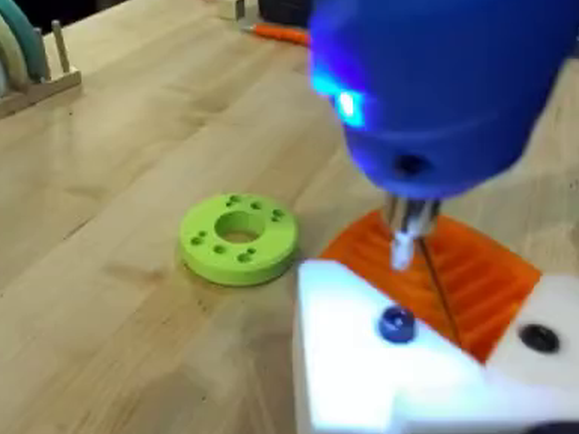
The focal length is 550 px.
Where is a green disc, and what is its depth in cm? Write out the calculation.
Pixel: (238, 228)
Endpoints: (180, 240), (296, 240)
Span in pixels = 296 - 180 = 116 px
Actual span ≈ 8.5 cm
Depth = focal length · actual span / span in pixels = 550 · 8.5 / 116 = 40.3 cm
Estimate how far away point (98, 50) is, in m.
0.71
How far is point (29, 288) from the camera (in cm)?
38.1
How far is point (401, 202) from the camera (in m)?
0.13
